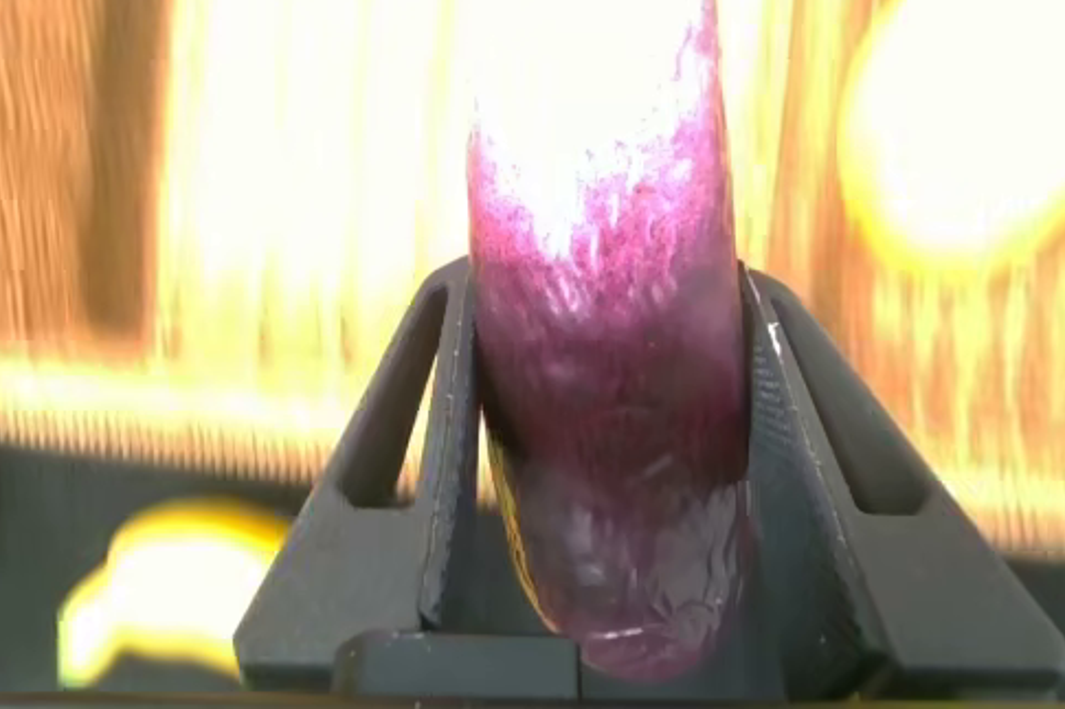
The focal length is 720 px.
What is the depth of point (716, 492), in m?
0.114
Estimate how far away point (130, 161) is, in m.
0.244
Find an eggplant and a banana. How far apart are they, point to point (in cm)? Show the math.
Eggplant: pixel (602, 227), depth ≈ 9.6 cm
Banana: pixel (157, 606), depth ≈ 22.8 cm
Difference across the image ≈ 17.0 cm
Depth difference = 22.8 − 9.6 = 13.2 cm
Distance = √(difference across the image² + depth difference²) = √(17.0² + 13.2²) = 21.5 cm
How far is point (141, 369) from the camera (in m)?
0.240
